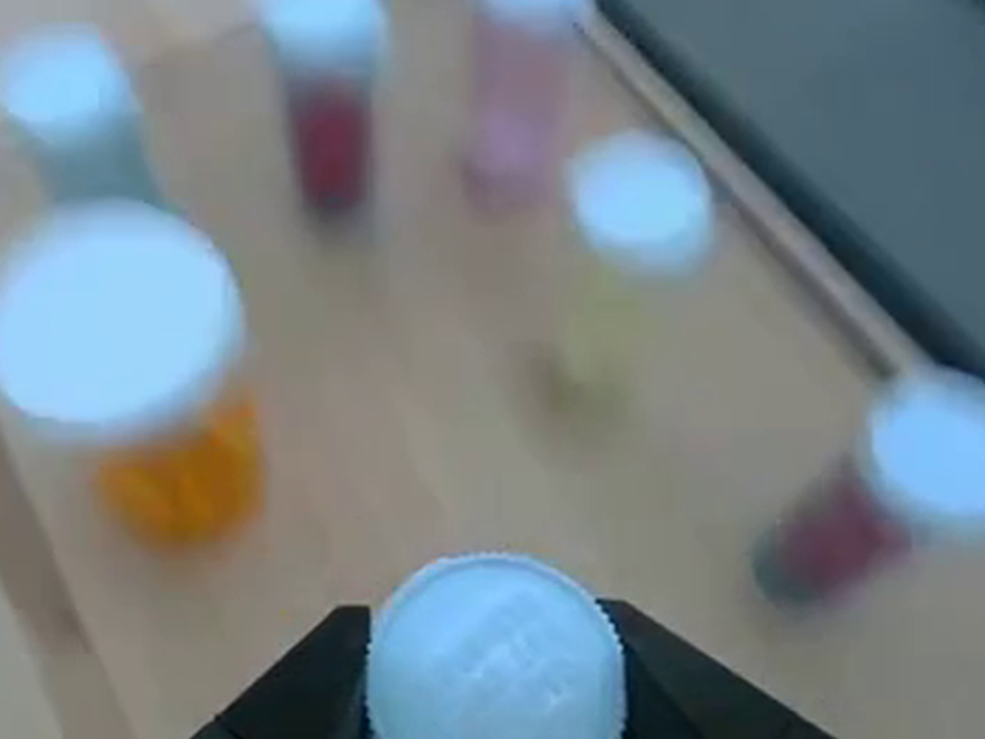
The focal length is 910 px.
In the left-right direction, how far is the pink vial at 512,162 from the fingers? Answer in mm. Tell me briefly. About 24 mm right.
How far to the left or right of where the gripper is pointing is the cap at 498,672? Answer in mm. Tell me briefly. From here, 1 mm right.
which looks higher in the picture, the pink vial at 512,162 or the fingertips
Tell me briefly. The pink vial at 512,162 is higher in the picture.
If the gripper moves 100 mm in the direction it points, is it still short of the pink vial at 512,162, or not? yes
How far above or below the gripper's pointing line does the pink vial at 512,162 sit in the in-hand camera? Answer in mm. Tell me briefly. Approximately 52 mm up.
